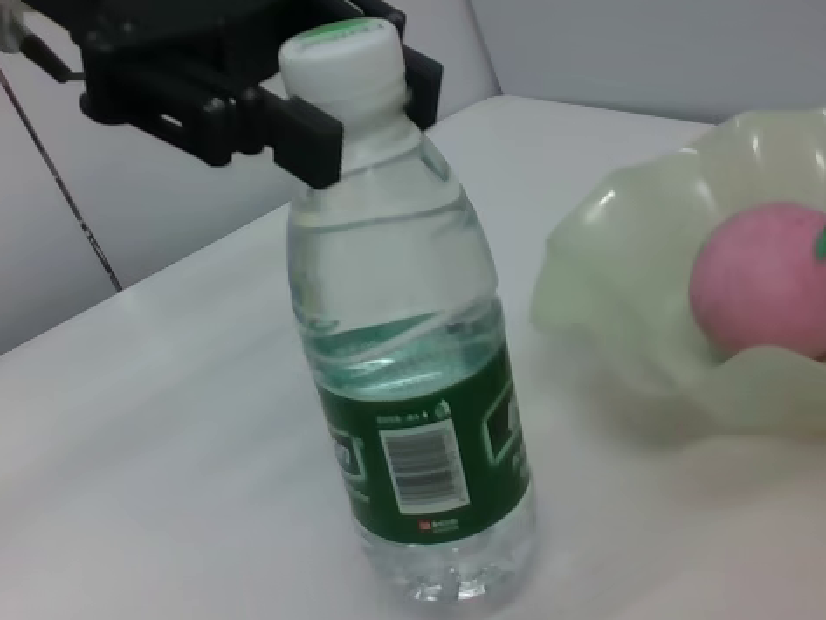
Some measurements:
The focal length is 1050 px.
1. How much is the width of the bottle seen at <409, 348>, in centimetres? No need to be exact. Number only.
6
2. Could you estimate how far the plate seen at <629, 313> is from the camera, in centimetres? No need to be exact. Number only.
46
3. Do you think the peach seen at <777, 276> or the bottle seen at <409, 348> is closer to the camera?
bottle
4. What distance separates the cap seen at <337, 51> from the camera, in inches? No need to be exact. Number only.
11
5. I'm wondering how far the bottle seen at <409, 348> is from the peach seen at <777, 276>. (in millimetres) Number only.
166
